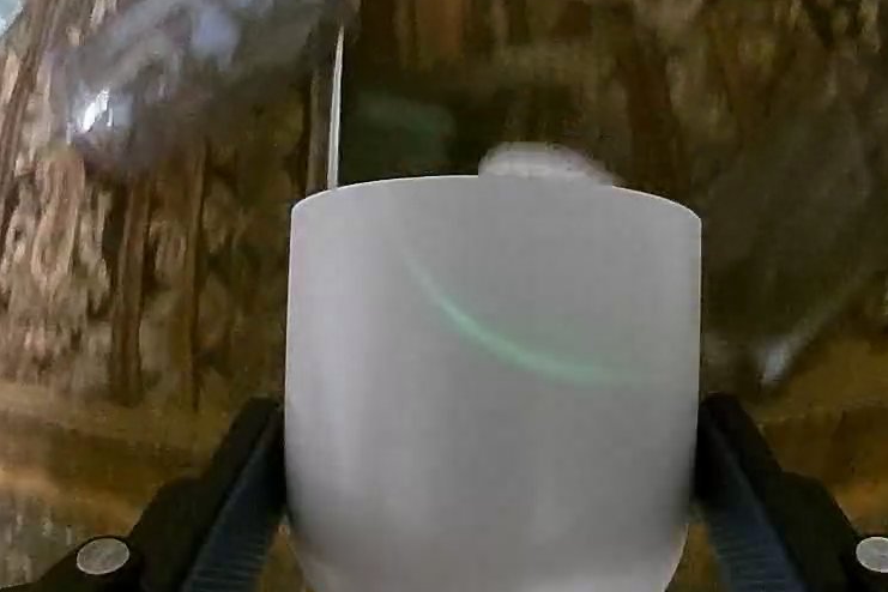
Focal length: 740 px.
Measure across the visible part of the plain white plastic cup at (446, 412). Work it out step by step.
Physical size ≈ 5.9 cm
Edges: (286, 409), (695, 418)
Apparent size = sqrt((695 - 286)^2 + (418 - 409)^2) = 409 px
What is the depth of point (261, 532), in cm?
9.3
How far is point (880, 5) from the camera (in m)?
0.260
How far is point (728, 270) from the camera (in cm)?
23.7
